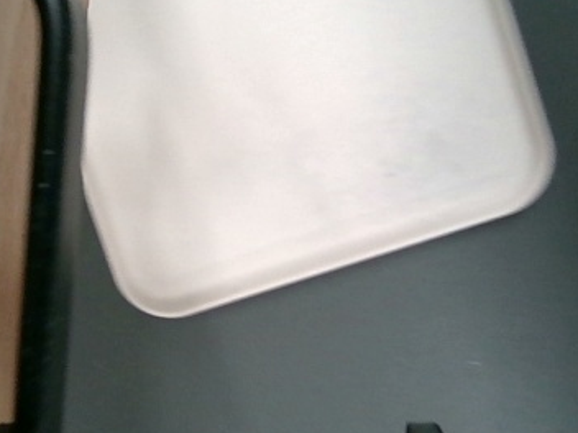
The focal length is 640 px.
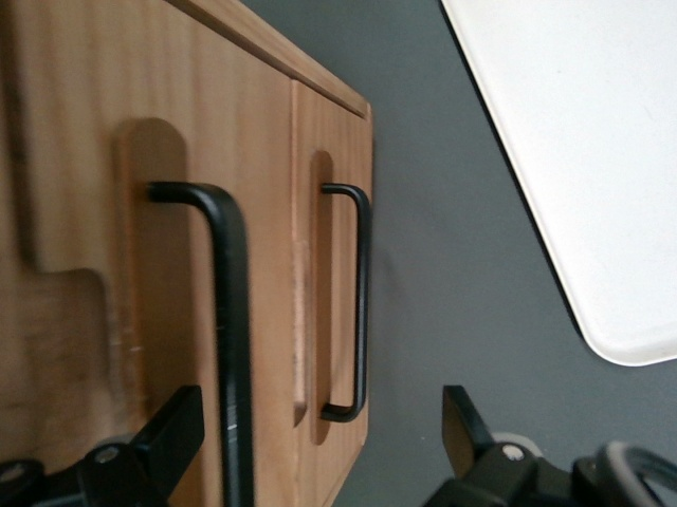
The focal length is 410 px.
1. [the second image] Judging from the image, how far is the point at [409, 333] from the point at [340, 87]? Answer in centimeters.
23.9
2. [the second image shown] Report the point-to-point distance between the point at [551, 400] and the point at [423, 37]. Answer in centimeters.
35.1
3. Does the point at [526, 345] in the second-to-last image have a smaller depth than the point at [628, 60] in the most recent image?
No.
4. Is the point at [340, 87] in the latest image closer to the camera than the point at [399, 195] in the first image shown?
Yes.
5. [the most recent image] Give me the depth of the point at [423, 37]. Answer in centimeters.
36.6
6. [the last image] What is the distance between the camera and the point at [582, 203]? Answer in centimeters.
34.0
